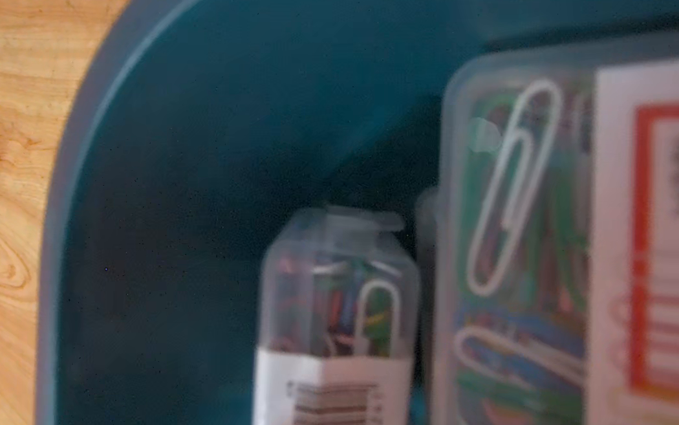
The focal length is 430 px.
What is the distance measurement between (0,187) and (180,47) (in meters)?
0.23

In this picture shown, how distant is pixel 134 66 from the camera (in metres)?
0.06

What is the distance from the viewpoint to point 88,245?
69mm

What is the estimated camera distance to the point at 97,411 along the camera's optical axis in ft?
0.25

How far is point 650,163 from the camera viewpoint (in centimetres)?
5.0

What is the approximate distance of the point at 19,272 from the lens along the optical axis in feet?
0.72

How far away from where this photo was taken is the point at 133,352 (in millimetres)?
79

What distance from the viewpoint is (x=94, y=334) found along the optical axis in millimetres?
73

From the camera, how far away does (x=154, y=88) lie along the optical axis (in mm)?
65

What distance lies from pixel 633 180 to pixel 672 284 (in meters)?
0.01

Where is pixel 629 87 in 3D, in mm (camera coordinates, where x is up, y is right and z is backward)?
(13, 33, -51)

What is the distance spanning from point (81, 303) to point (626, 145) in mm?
81

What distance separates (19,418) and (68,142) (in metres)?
0.23

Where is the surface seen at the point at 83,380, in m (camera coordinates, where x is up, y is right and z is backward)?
(-0.027, -0.044, -0.072)

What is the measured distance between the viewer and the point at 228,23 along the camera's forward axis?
0.201ft

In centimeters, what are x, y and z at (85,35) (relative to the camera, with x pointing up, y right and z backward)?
(7.2, -11.1, -18.3)
